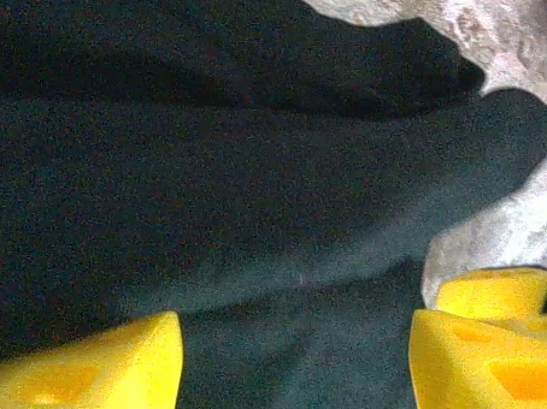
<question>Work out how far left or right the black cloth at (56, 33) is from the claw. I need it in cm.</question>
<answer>My estimate is 6.1 centimeters left.</answer>
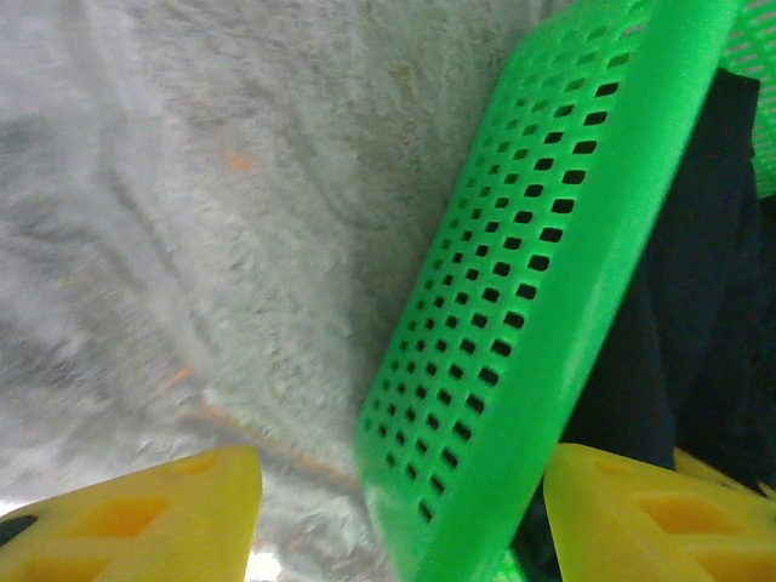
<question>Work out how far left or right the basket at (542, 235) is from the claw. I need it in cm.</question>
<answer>My estimate is 3.4 centimeters right.</answer>
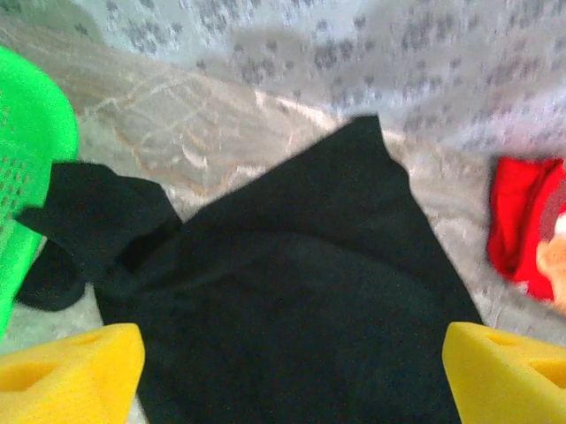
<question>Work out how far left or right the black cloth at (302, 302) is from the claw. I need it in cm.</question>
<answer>My estimate is 1.2 centimeters right.</answer>
